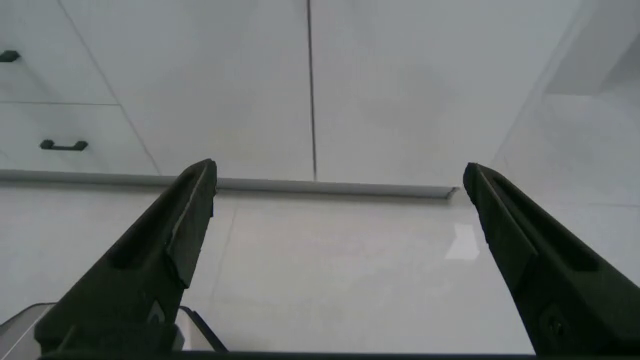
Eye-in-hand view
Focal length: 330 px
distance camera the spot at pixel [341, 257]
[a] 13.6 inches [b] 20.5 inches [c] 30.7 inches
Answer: c
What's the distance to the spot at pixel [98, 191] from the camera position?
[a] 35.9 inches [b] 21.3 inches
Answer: a
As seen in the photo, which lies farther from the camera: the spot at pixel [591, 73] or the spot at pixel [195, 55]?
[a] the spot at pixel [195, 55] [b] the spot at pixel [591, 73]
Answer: b
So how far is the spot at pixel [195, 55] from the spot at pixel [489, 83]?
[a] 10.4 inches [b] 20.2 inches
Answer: b
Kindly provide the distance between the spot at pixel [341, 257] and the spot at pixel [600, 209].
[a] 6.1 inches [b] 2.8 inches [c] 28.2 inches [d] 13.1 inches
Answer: c
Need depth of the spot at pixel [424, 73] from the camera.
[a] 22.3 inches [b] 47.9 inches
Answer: a
